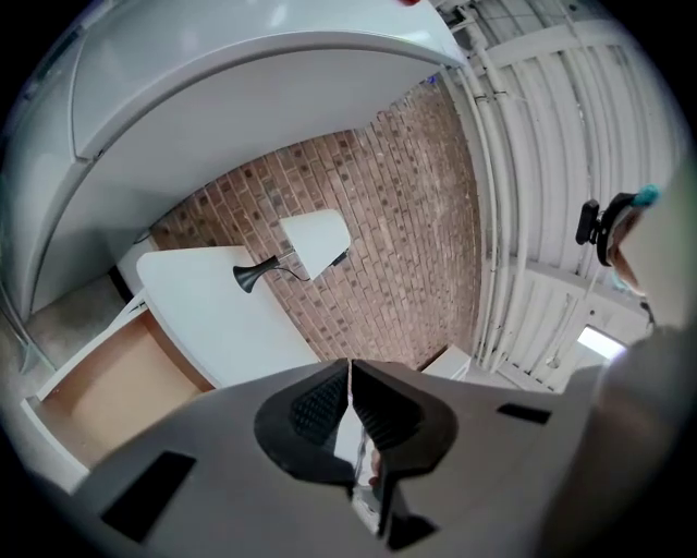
> Distance from the surface at (479,314) to the surface at (496,331), in mm? Just the number.
325
> Distance from the surface at (273,244) to the surface at (253,311), in mm? Just the number.
387
> Distance from the surface at (371,354) to the surface at (459,210), in mm? Just the number.
1380
